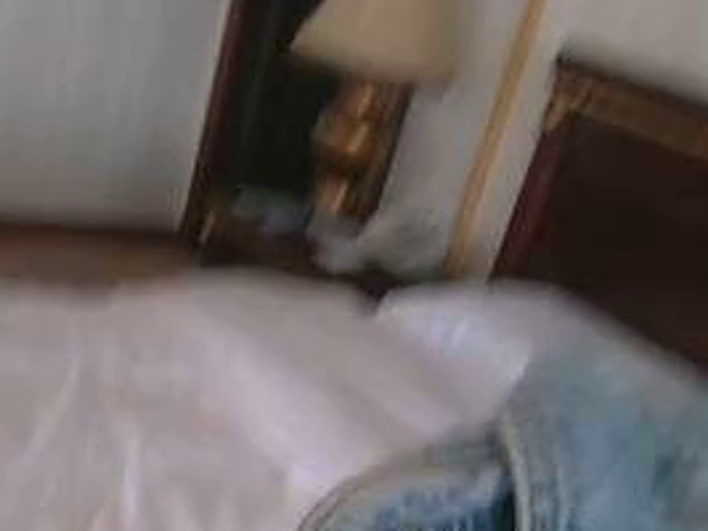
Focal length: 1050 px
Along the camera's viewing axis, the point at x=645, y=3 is 2.51m out.
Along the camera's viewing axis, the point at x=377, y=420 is 1.60m out.
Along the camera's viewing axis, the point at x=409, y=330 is 2.28m out.
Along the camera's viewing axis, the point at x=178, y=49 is 4.07m out.
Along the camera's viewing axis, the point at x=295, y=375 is 1.71m out.
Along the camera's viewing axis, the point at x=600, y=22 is 2.61m out.
